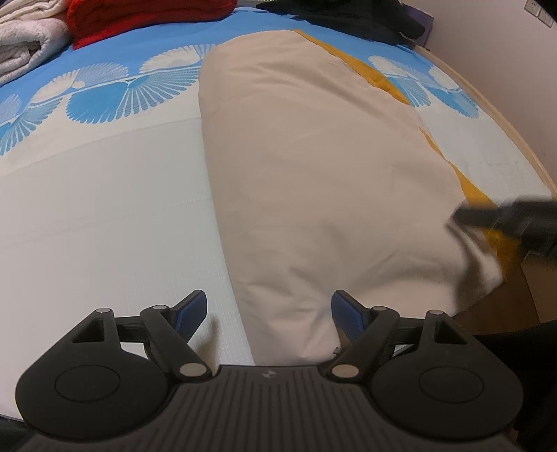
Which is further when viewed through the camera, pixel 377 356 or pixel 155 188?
pixel 155 188

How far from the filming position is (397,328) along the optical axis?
3.39 inches

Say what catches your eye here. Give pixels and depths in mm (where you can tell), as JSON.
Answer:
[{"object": "blue-and-white bed sheet", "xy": [104, 216], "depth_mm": 217}, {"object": "large beige garment", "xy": [313, 167], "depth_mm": 163}, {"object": "wall", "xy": [504, 70]}, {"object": "red blanket", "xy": [150, 17]}]

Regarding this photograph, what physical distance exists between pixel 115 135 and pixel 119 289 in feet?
0.71

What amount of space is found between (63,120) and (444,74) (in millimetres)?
1189

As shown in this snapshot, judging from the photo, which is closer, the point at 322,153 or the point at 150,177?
the point at 322,153

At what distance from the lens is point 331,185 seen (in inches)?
6.26

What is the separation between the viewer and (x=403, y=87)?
0.51 meters

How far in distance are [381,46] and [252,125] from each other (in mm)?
956

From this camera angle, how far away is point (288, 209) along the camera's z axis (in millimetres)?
153

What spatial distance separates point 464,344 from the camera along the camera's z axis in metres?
0.06

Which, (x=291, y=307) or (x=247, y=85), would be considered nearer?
(x=291, y=307)

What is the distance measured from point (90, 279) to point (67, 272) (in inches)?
1.26

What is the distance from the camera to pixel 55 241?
19.7cm

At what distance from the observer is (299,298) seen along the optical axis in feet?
0.47

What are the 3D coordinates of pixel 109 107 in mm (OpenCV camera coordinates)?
(-269, -207, 326)

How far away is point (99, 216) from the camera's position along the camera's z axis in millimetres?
216

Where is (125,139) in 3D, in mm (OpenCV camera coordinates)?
(-188, -119, 277)
